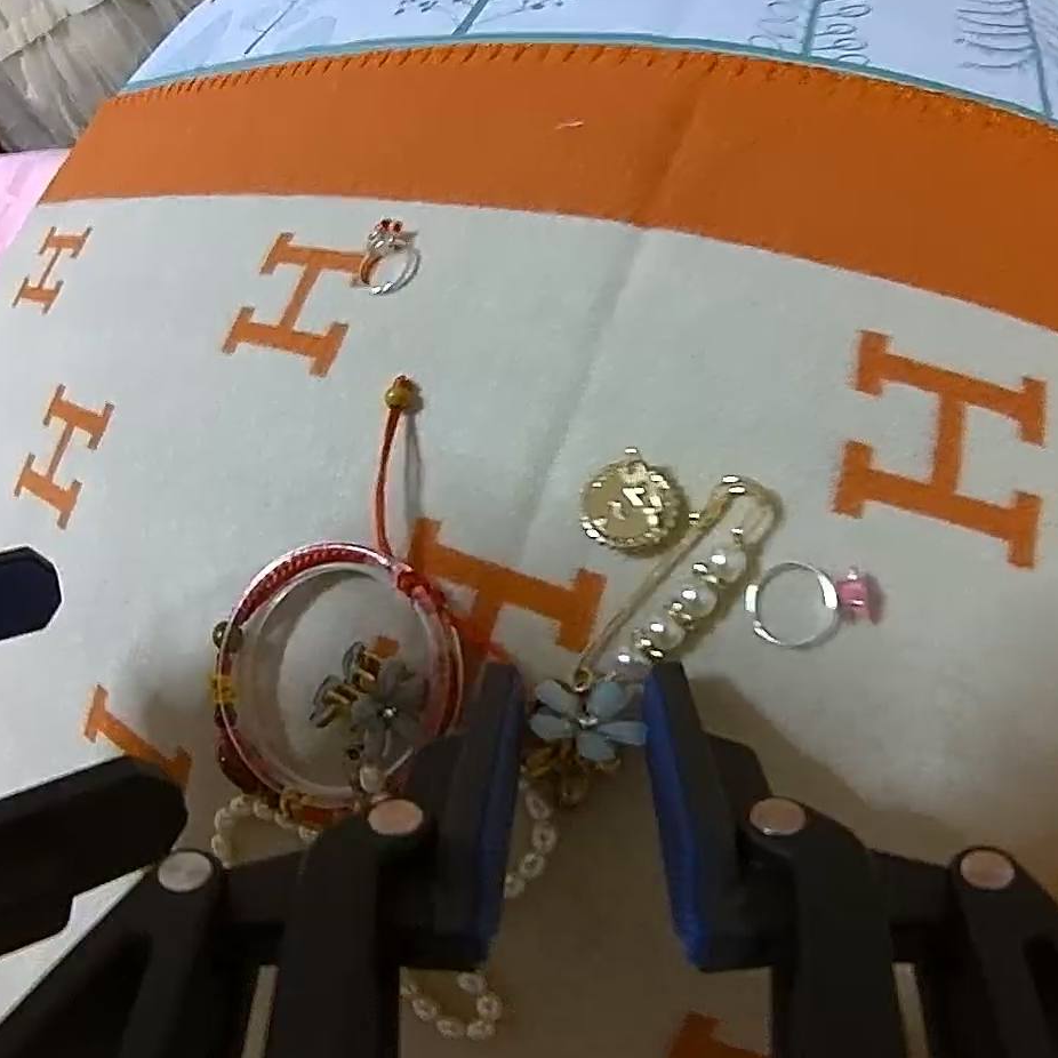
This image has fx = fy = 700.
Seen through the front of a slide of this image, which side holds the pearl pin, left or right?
right
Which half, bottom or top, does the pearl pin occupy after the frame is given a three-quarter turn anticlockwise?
bottom
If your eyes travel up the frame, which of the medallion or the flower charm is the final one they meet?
the medallion
